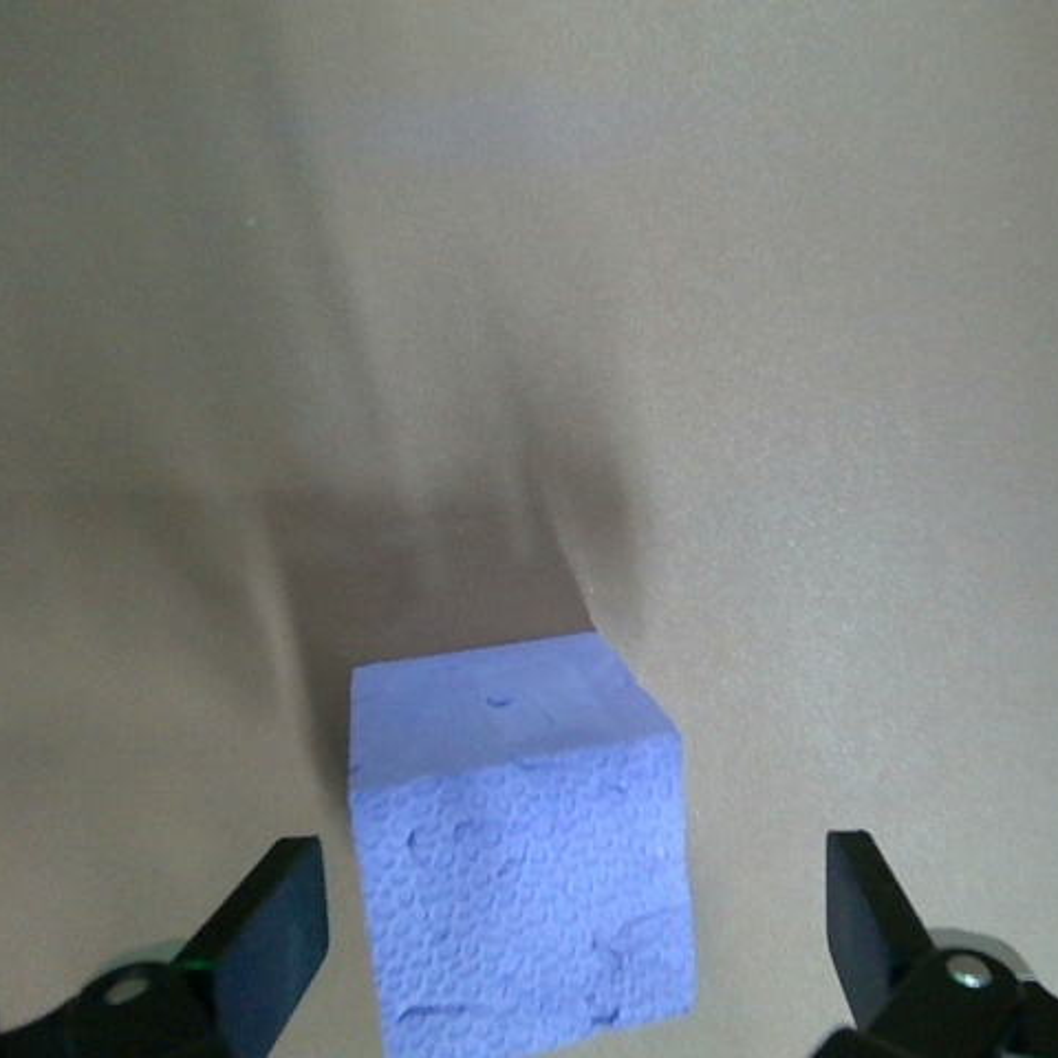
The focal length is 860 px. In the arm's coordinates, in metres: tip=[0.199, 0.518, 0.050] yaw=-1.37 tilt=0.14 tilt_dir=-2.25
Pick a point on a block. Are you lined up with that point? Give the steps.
Block: pixel (519, 814)
Where the gripper would land: (577, 843)
Offset right in the image ≈ -0.010 m
Offset up in the image ≈ 0.012 m
Image right, in the arm's axes = (cos(yaw), sin(yaw)) = (cos(-1.37), sin(-1.37)) = (0.199, -0.980)
Image up, in the arm's axes = (-sin(yaw), cos(yaw)) = (0.980, 0.199)
Move = offset right · image right + offset up · image up = -0.010 · (0.199, -0.980) + 0.012 · (0.980, 0.199) = (0.010, 0.012) m
New position = tip + move = (0.199, 0.518) + (0.010, 0.012) = (0.209, 0.530) m
Length of the move = √(0.010² + 0.012²) = 0.016 m
Lined up (within 0.02 m)? 0.016 < 0.02, so yes
